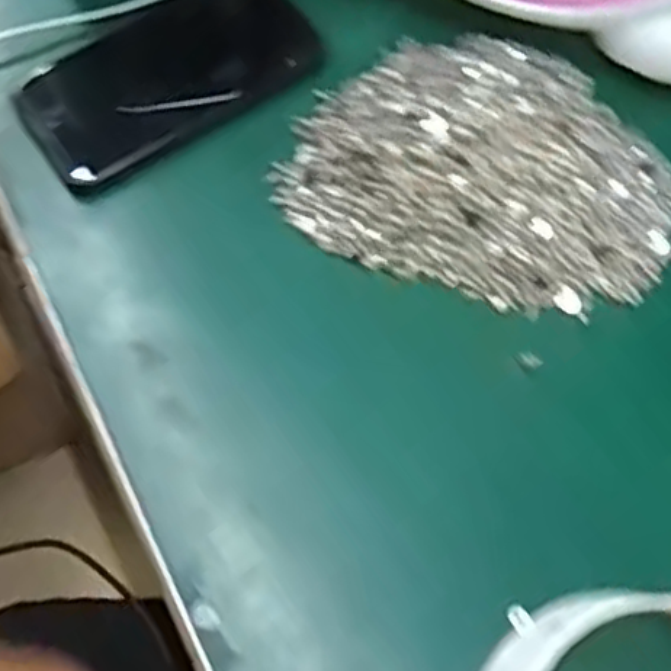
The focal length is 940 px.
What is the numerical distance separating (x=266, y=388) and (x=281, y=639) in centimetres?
9.8

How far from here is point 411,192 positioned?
42.9cm

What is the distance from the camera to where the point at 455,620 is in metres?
0.376

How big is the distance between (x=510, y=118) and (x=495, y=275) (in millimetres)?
78

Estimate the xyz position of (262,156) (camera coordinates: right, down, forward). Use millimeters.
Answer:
(-36, -88, 449)

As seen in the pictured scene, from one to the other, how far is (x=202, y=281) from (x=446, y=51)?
0.173 meters

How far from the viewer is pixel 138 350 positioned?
16.16 inches

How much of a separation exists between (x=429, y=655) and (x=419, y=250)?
168 mm

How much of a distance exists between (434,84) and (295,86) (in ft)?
0.230

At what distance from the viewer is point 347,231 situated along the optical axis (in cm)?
43.1

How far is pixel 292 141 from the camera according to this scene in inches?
17.86

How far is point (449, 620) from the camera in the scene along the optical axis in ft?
1.233

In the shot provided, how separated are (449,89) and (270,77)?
0.090 meters

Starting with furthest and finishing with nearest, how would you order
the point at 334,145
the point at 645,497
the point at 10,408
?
the point at 10,408
the point at 334,145
the point at 645,497

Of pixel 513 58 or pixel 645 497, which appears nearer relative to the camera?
pixel 645 497

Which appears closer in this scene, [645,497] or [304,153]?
[645,497]

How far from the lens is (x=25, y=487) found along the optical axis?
1079 millimetres

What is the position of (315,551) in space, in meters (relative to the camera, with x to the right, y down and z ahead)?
(-0.008, 0.083, 0.380)

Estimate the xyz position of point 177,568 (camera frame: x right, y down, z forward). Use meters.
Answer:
(-0.062, 0.090, 0.379)

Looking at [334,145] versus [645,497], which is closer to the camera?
[645,497]

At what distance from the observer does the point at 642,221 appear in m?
0.444

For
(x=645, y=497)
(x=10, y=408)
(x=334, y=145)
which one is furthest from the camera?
(x=10, y=408)

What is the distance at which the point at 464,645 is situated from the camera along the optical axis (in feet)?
1.225
